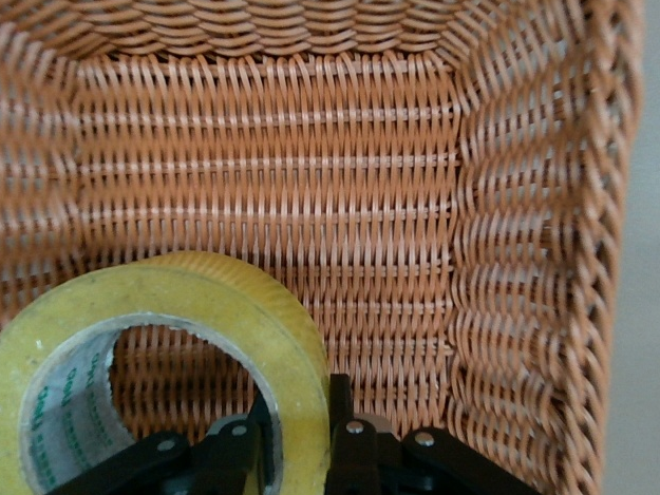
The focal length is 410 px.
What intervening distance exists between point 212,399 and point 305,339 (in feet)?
0.312

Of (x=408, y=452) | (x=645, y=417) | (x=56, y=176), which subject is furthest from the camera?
(x=645, y=417)

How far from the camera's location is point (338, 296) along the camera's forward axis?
19.4cm

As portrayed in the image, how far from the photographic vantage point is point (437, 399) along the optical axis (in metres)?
0.198

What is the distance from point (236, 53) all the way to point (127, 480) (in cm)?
16.3

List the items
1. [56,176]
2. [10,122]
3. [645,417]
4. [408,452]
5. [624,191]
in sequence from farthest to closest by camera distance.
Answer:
1. [645,417]
2. [56,176]
3. [10,122]
4. [624,191]
5. [408,452]

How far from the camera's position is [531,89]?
0.152 metres

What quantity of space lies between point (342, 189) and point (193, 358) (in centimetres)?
10.7

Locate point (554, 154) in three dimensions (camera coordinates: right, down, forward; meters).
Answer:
(0.080, -0.033, 0.143)

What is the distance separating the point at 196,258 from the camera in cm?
13.4

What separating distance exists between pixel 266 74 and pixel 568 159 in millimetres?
128

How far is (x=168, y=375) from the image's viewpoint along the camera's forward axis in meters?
0.195

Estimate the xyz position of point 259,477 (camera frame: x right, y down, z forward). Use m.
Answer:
(-0.019, 0.063, 0.110)

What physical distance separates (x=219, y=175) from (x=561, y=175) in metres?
0.139

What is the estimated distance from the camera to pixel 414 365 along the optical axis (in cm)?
19.7

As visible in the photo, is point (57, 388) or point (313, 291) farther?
point (313, 291)

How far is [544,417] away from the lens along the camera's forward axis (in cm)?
15.0

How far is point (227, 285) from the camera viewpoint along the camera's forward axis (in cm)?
11.6

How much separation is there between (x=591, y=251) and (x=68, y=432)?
187mm

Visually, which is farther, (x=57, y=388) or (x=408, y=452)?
(x=57, y=388)

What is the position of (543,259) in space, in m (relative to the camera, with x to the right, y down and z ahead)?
(0.078, 0.004, 0.149)

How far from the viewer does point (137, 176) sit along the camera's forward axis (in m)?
0.186

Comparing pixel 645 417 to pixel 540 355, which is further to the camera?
pixel 645 417
